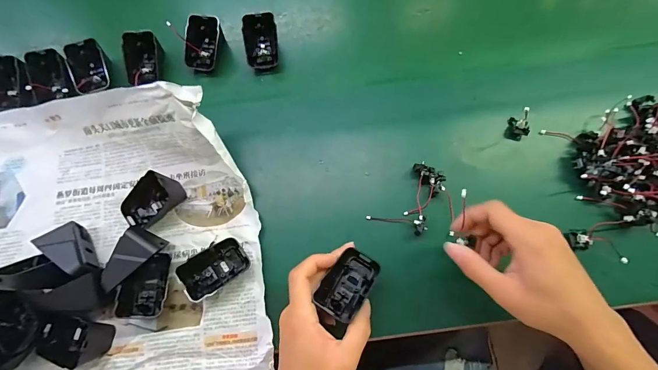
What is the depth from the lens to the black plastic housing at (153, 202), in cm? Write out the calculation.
Edge pixels: (127, 222), (178, 182)
Physical size across the line of sight ≈ 7.5 cm
Size in pixels = √((178 - 127)² + (222 - 182)²) = 65 px
Focal length ≈ 330 px
Depth = focal length · physical size / size in pixels = 330 · 7.5 / 65 = 38.1 cm
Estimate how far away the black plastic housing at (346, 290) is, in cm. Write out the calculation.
Edge pixels: (365, 255), (328, 314)
Physical size across the line of sight ≈ 7.0 cm
Size in pixels = √((365 - 328)² + (314 - 255)²) = 70 px
Depth = focal length · physical size / size in pixels = 330 · 7.0 / 70 = 33.0 cm
